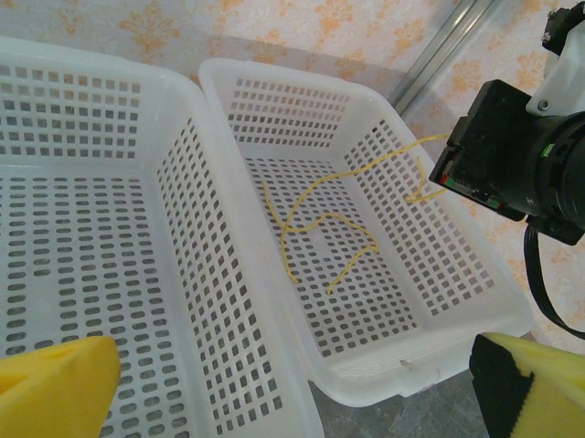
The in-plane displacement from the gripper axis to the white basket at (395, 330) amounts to 112 millimetres right and 208 millimetres down.
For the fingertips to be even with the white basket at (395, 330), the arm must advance 232 millimetres.
